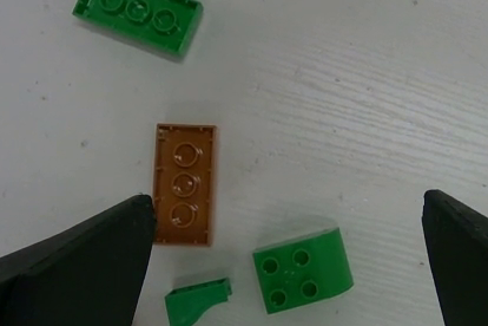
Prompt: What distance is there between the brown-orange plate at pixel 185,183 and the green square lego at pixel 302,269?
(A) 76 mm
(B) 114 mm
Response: (A)

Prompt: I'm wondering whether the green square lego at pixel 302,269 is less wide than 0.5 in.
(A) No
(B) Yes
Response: (A)

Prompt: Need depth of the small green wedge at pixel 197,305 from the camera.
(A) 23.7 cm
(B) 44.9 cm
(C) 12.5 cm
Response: (A)

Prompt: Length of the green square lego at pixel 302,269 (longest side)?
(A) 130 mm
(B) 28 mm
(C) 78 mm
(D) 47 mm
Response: (D)

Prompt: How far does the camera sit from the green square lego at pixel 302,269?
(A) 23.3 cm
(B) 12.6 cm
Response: (A)

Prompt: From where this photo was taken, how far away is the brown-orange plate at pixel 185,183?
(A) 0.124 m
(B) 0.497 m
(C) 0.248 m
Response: (C)

